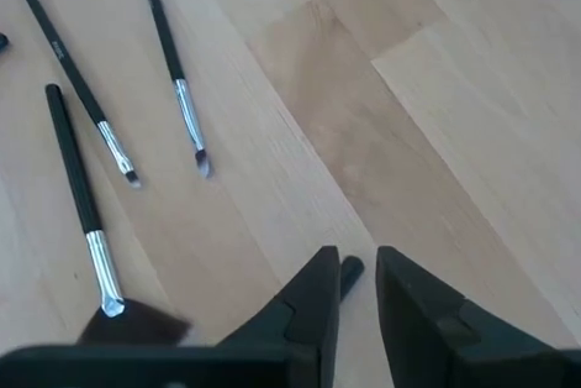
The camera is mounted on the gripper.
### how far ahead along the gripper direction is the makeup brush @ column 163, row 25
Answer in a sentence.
The fingertips would come level with the makeup brush @ column 163, row 25 after a forward move of 0.135 metres.

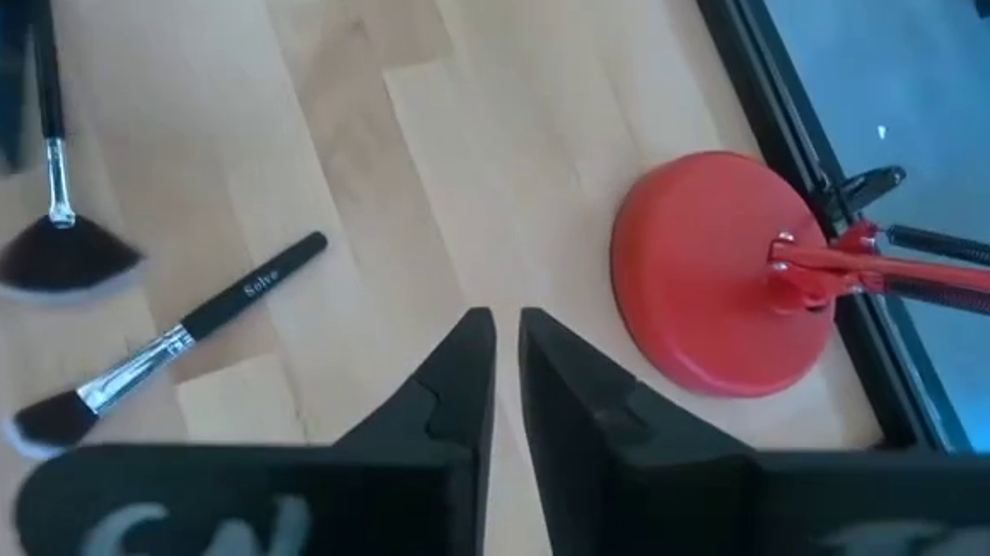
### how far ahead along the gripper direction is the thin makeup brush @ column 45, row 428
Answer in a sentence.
The fingertips would come level with the thin makeup brush @ column 45, row 428 after a forward move of 0.084 metres.

